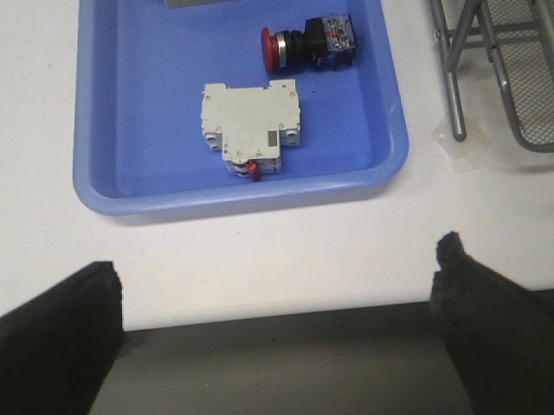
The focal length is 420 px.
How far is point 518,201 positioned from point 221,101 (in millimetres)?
248

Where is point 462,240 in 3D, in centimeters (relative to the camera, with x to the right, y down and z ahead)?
(14.4, 4.1, 33.2)

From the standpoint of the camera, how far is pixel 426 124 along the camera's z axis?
1.190 feet

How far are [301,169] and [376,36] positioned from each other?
0.13 meters

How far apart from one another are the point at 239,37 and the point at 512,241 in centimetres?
28.8

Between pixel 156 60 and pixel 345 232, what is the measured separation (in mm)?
231

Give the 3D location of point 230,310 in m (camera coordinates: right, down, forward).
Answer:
(-0.036, 0.095, 0.328)

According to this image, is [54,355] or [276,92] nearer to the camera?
[54,355]

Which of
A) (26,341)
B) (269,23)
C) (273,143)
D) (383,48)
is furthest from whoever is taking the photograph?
(269,23)

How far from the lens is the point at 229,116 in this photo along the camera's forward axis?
0.33 metres

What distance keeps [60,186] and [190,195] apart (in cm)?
12.6

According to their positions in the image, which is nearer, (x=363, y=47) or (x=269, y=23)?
(x=363, y=47)

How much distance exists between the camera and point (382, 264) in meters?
0.33

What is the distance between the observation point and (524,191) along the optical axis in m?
0.34

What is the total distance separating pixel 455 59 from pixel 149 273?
0.30 meters

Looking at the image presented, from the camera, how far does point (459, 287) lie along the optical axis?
95 mm

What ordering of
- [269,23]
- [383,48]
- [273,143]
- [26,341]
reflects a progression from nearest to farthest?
[26,341] → [273,143] → [383,48] → [269,23]

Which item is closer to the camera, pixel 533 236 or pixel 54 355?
pixel 54 355

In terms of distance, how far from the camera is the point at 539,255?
0.33 metres

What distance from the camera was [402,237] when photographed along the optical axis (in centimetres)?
33.6

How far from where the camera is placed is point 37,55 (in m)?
0.40

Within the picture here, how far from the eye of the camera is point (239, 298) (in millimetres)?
330

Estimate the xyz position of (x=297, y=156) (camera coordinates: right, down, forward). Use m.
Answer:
(0.017, -0.026, 0.357)
